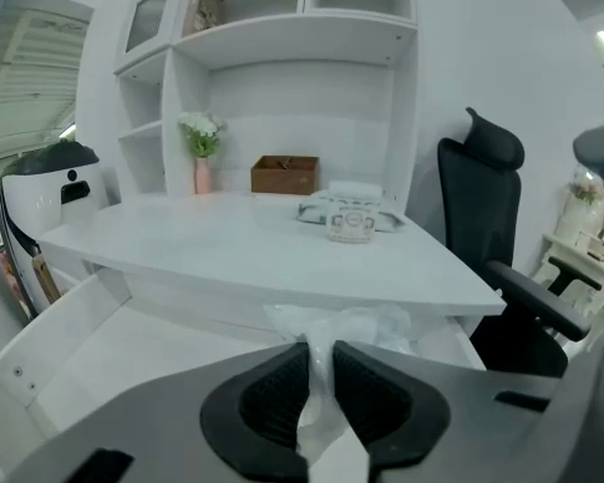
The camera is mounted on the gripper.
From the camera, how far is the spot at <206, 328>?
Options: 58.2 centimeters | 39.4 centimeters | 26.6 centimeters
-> 26.6 centimeters
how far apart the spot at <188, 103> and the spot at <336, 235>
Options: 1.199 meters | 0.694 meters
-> 0.694 meters
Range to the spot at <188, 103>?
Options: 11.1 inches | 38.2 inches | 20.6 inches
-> 20.6 inches
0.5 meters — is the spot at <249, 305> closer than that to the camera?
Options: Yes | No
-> Yes
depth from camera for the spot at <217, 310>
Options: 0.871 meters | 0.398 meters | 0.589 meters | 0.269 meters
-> 0.269 meters
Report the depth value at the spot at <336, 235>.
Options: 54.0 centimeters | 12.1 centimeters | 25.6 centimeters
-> 25.6 centimeters
